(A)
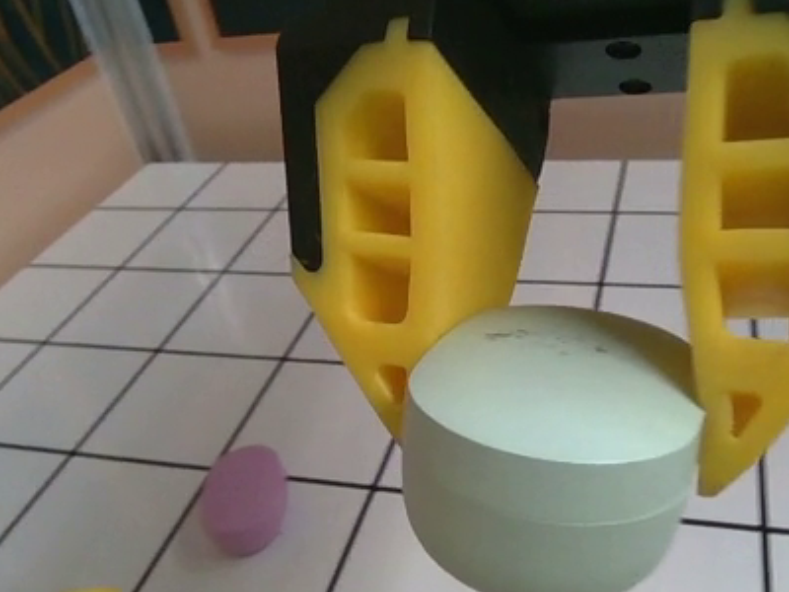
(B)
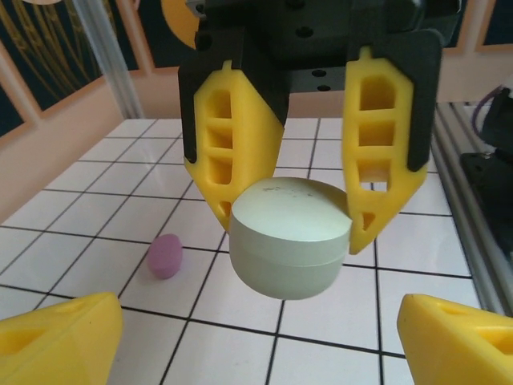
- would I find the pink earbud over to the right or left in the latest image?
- left
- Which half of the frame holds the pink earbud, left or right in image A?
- left
